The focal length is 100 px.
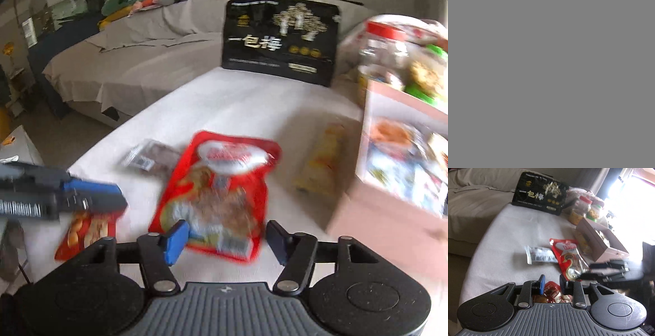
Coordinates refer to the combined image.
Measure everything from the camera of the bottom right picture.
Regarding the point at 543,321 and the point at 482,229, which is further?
the point at 482,229

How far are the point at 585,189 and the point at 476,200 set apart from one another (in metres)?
0.836

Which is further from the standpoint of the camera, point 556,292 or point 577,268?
point 577,268

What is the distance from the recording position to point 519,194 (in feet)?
1.120

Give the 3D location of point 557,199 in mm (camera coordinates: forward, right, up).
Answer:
(407, 26, 256)

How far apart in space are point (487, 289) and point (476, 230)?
1.531 ft

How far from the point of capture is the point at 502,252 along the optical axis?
18.0 cm

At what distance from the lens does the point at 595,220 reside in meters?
0.470

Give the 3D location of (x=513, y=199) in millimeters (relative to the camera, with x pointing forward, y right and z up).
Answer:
(344, -162, 229)

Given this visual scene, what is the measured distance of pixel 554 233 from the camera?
0.315 meters

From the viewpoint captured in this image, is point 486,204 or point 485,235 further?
point 486,204

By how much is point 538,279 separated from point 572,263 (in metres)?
0.090

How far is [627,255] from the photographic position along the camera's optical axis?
0.315 meters

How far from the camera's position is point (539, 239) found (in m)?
0.257

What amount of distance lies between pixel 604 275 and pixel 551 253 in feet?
0.412

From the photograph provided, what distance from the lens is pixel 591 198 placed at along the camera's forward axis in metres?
0.515

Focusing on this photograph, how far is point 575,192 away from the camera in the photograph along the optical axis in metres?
0.495
